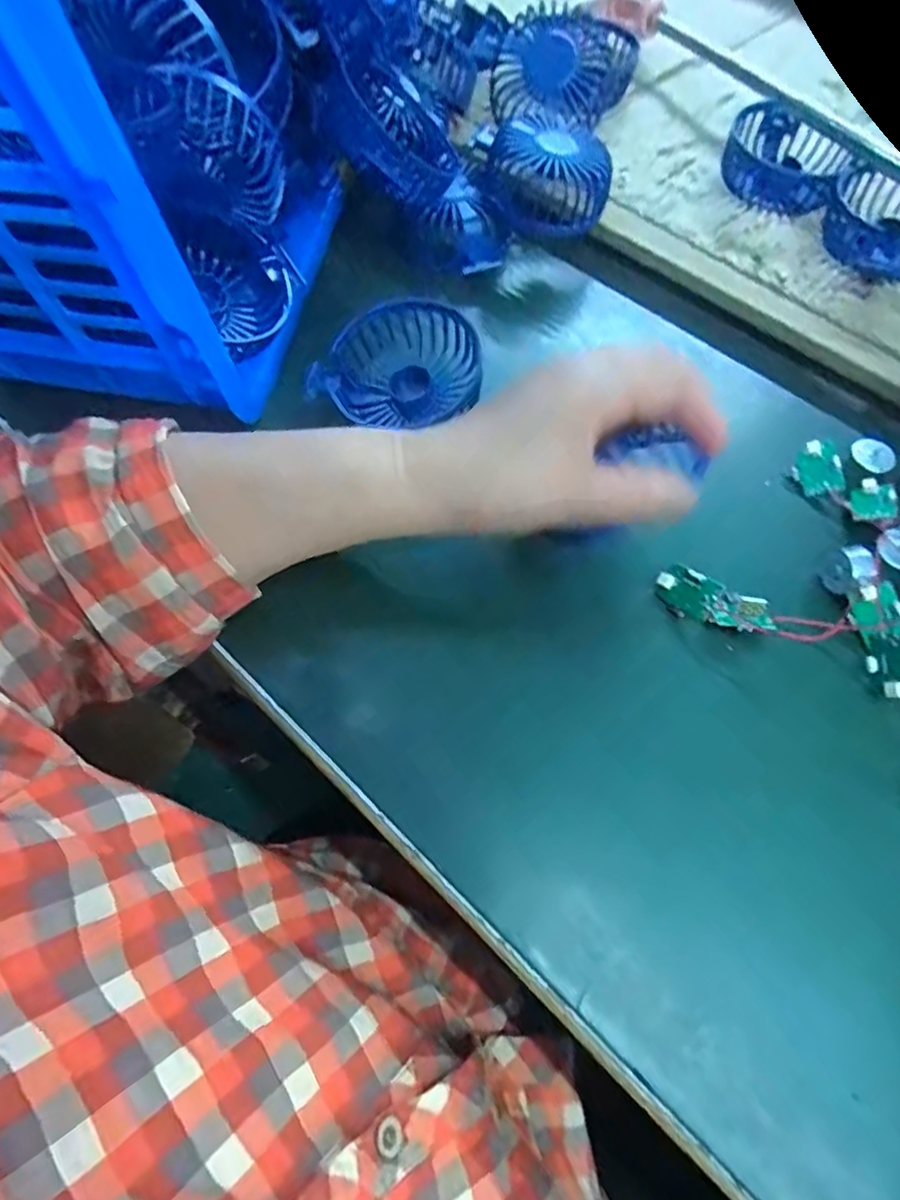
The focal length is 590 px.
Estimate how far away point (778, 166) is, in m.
0.418
